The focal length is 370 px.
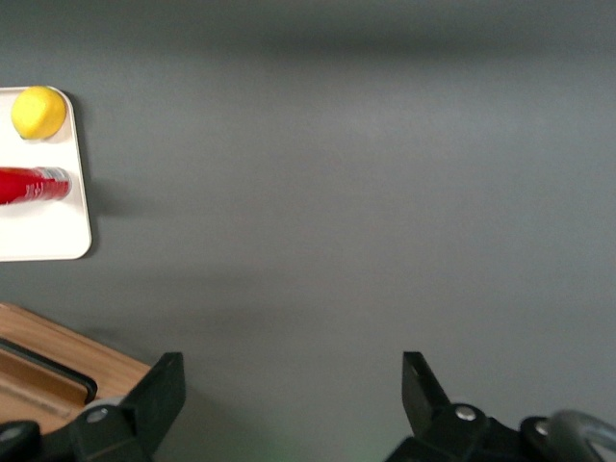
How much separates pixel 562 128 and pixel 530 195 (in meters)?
0.113

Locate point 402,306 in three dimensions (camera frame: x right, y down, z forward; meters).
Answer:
(0.150, 0.125, 0.616)

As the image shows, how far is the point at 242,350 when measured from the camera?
0.627 meters

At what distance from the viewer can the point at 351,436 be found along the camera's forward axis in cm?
65.3

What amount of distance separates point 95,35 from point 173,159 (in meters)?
0.214

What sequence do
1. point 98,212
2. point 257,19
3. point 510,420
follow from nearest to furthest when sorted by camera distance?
1. point 257,19
2. point 98,212
3. point 510,420

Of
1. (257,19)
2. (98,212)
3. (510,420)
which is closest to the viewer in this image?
(257,19)

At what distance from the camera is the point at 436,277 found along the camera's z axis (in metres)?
0.609

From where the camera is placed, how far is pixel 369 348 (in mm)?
627

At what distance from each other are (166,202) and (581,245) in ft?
2.222

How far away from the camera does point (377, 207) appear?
1.939 feet

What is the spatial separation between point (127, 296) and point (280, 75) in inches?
17.08

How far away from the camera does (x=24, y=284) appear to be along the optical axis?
1.991 ft

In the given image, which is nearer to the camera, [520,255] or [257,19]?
[257,19]

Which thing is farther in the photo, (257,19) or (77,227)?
(77,227)

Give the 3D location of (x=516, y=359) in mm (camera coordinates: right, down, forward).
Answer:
(351, 220, 632)

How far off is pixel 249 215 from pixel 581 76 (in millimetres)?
556

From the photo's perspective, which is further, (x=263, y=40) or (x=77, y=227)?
(x=77, y=227)

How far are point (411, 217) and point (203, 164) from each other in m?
0.339

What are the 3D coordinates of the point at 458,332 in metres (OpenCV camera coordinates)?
(0.247, 0.171, 0.624)

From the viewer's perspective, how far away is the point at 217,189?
1.922 ft

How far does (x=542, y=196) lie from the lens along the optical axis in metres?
0.590

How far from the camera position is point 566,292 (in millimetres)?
615
